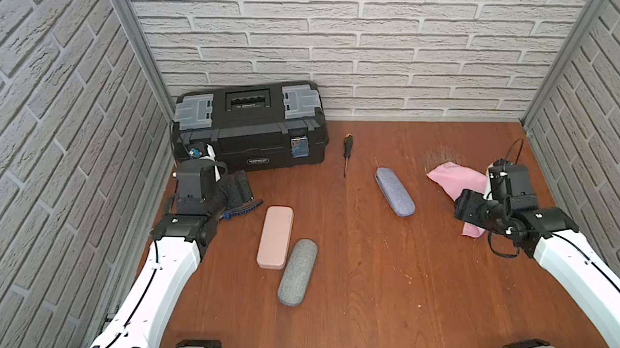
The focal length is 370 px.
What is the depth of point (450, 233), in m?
0.973
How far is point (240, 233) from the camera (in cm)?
97.1
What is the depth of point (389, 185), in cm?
102.6
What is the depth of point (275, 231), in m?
0.944
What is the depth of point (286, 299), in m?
0.837
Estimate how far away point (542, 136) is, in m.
1.204
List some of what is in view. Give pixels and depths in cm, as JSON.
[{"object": "lavender eyeglass case", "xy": [387, 181], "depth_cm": 103.7}, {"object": "pink eyeglass case", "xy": [275, 243], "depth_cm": 92.4}, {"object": "black handled screwdriver", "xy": [347, 140], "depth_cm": 114.8}, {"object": "grey felt eyeglass case", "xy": [293, 288], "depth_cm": 84.4}]
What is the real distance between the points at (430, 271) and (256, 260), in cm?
42.5
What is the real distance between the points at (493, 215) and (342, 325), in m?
0.415
